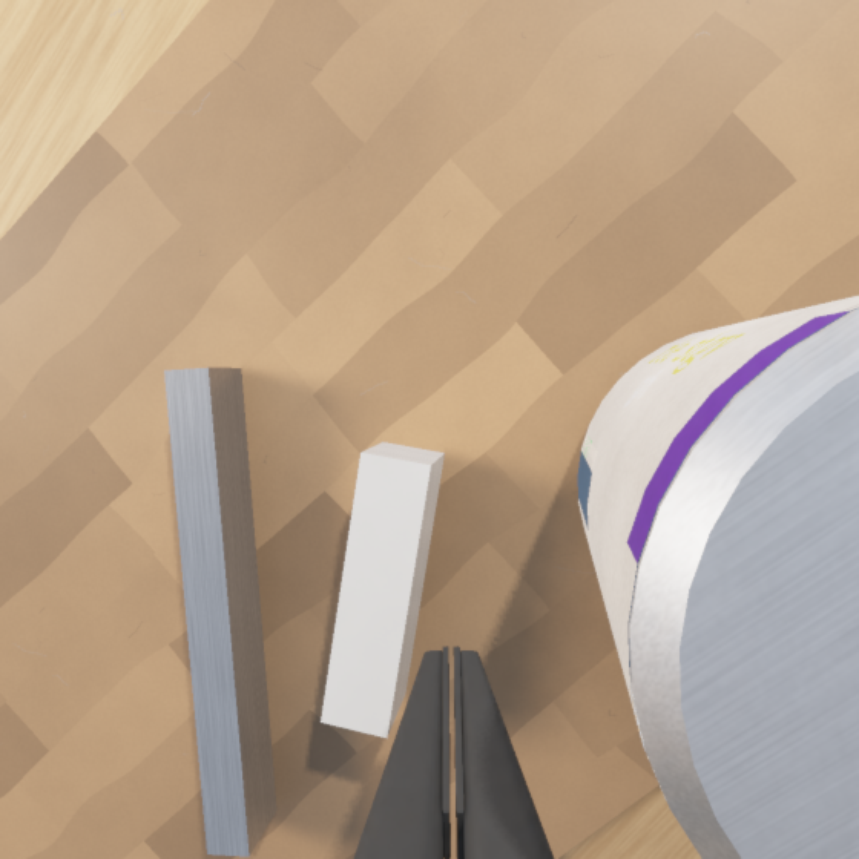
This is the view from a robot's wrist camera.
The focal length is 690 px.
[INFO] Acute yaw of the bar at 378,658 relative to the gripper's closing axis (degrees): 80
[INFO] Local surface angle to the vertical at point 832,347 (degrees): 45
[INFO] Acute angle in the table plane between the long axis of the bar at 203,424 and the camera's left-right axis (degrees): 87
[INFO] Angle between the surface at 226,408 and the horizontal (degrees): 90
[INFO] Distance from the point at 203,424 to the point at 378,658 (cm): 7.0
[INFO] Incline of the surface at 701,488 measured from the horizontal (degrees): 45
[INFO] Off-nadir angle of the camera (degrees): 10
